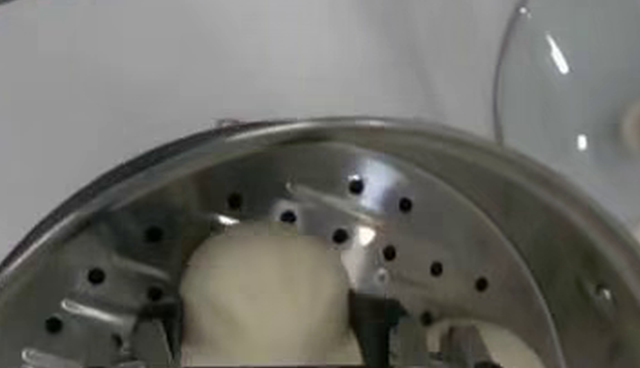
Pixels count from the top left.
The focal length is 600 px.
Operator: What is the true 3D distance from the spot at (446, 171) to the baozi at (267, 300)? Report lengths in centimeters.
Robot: 9.5 centimeters.
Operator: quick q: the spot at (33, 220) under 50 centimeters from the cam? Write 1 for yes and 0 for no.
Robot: 1
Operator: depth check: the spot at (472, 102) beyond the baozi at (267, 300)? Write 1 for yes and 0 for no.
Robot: 1
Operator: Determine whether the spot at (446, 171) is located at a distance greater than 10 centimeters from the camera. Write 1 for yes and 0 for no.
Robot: 1
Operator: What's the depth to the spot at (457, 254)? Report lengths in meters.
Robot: 0.281 meters.
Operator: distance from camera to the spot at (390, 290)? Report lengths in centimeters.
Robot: 27.3 centimeters.
